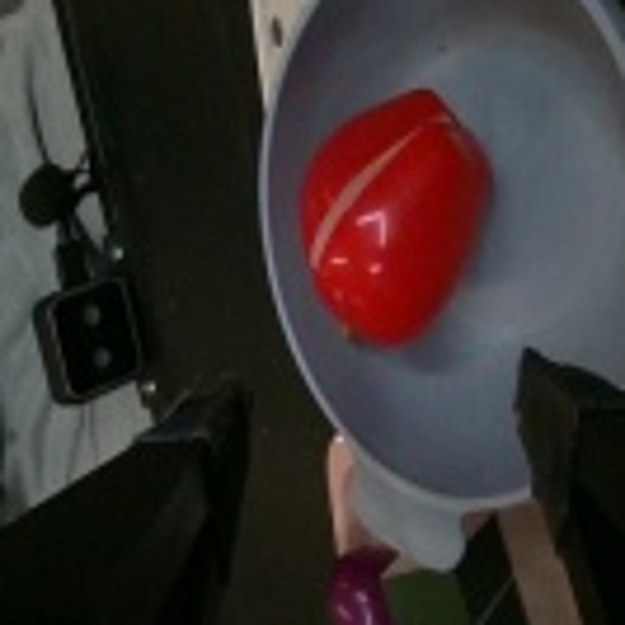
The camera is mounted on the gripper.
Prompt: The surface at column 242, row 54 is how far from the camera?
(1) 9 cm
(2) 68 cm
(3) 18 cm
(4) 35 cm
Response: (4)

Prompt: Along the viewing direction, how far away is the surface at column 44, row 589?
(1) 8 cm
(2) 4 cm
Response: (1)

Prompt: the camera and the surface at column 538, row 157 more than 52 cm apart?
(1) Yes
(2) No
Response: (2)

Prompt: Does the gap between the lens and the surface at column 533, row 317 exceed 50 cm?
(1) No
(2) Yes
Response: (1)

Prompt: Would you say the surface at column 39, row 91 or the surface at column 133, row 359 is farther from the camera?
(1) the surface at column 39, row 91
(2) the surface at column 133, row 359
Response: (1)

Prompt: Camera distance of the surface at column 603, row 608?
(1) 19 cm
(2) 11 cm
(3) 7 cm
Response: (2)

